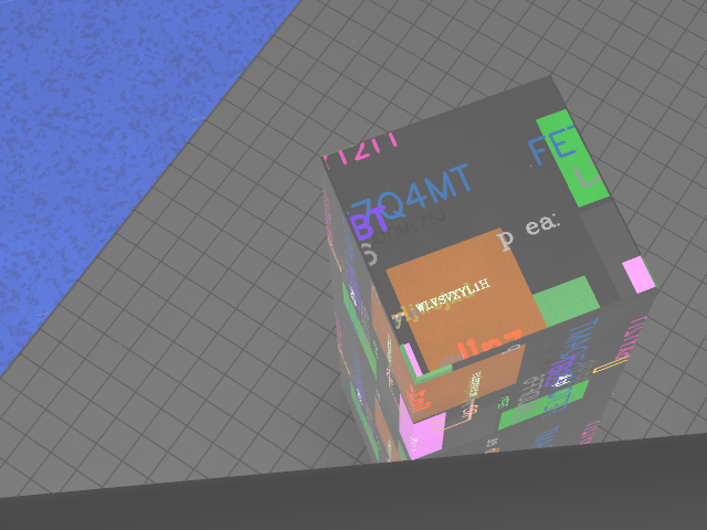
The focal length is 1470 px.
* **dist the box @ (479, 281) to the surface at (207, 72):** 1270mm
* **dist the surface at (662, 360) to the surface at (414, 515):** 412mm
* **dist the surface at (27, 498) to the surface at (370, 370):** 251mm
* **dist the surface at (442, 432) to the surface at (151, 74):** 1244mm
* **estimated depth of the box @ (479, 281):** 393mm
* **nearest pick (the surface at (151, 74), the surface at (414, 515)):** The surface at (414, 515)
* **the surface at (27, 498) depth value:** 232mm
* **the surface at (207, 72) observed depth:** 1629mm
